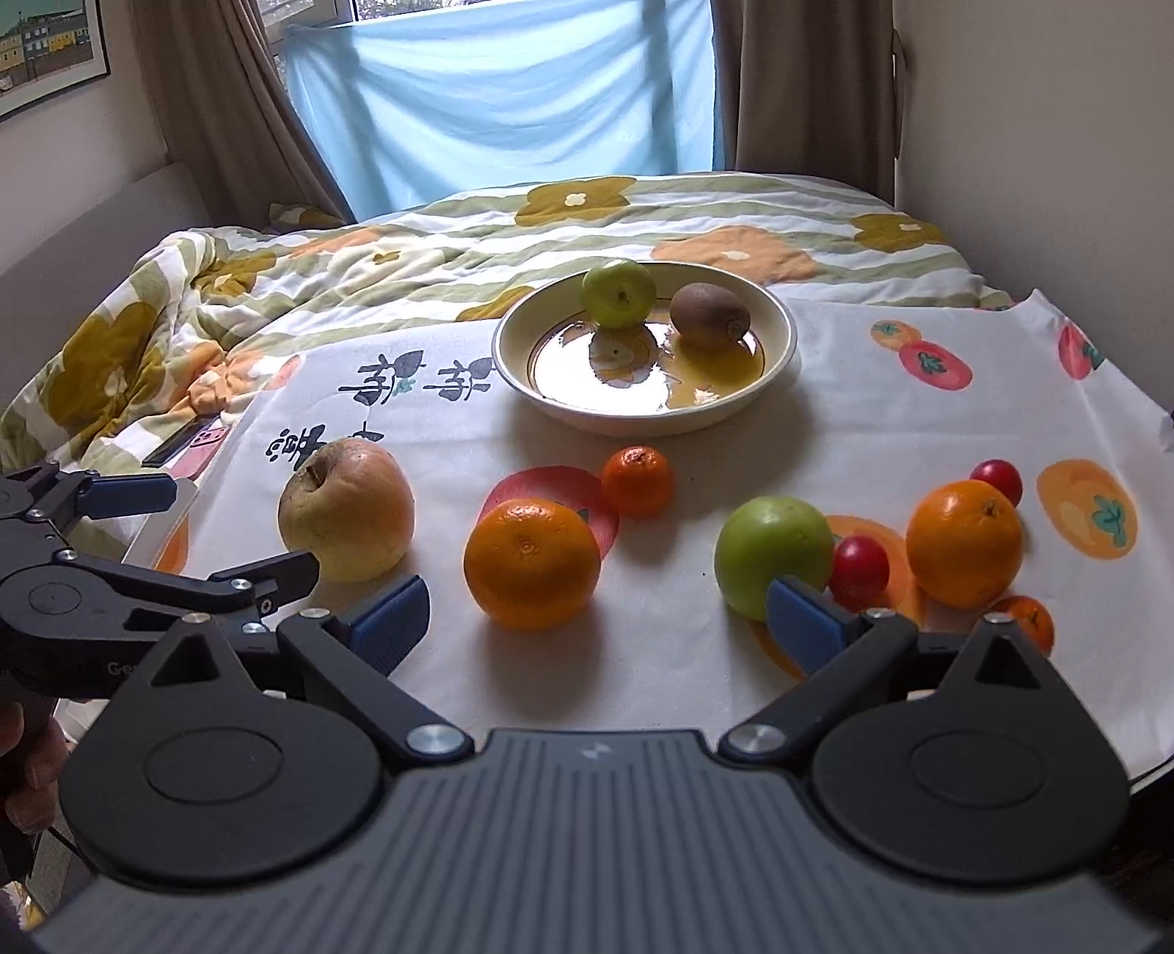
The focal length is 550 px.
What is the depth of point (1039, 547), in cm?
22.6
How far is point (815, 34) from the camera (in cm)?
105.4
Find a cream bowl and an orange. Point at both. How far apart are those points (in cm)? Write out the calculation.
Cream bowl: pixel (548, 306), depth ≈ 41.1 cm
Orange: pixel (532, 555), depth ≈ 21.8 cm
Gap across the image ≈ 15.5 cm
Depth gap = 41.1 - 21.8 = 19.3 cm
Distance = sqrt(gap across the image^2 + depth gap^2) = sqrt(15.5^2 + 19.3^2) = 24.8 cm
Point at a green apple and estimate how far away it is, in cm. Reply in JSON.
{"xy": [768, 538], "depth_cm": 21.2}
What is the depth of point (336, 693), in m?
0.065
